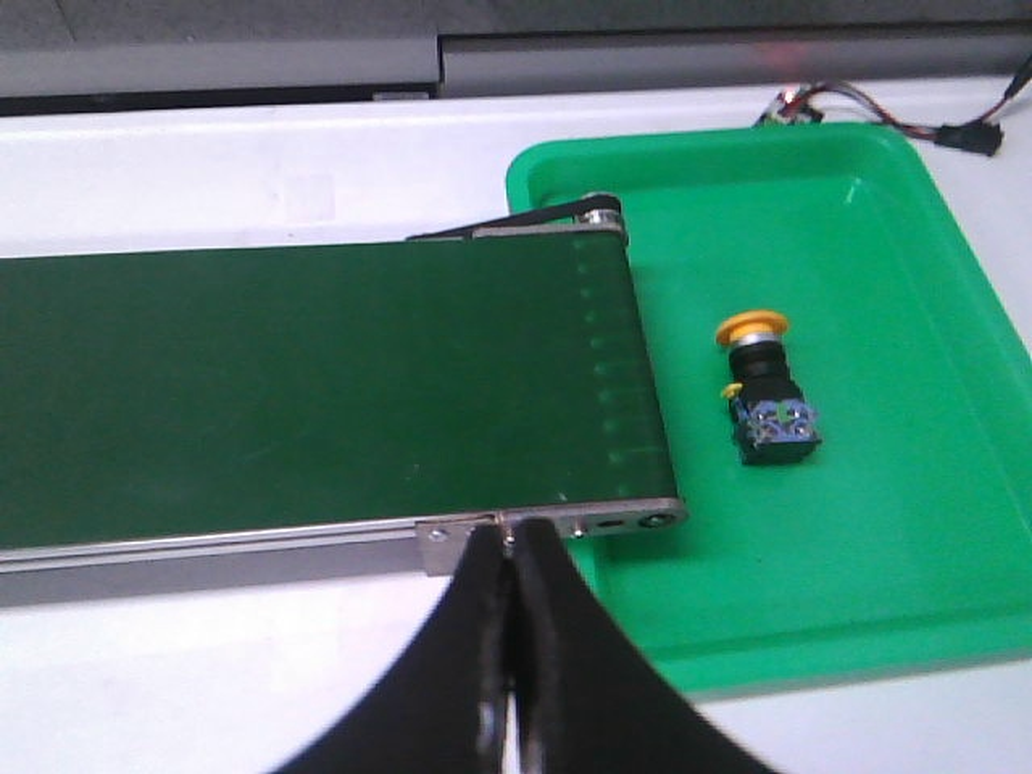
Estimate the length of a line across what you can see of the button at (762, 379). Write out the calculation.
Real size ≈ 8.2 cm
Edge pixels: (745, 311), (783, 463)
Size in the image = √((783 - 745)² + (463 - 311)²) = 157 px
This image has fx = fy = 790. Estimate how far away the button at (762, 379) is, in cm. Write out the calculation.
Depth = focal length × real size / size in the image = 790 × 8.2 / 157 = 41.3 cm
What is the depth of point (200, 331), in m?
0.37
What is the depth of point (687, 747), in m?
0.06
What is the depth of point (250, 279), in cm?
38.2
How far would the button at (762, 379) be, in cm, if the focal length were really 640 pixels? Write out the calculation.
Depth = focal length × real size / size in the image = 640 × 8.2 / 157 = 33.4 cm
